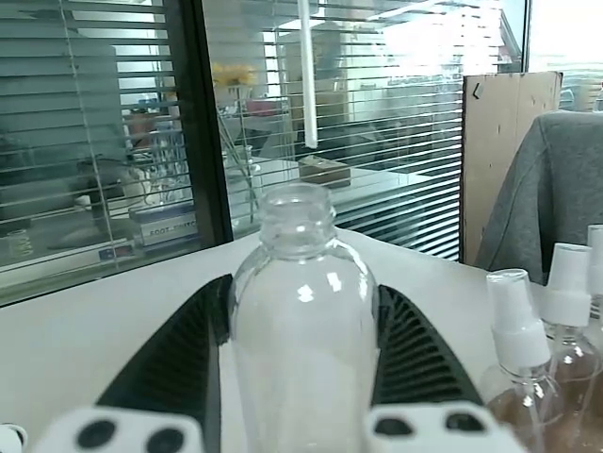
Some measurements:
[INFO] distance from camera to the point at (168, 366): 9.3 cm.
[INFO] the point at (219, 202) distance to camera: 95.0 cm.
[INFO] the point at (219, 202) → the point at (168, 366) length: 87.9 cm.
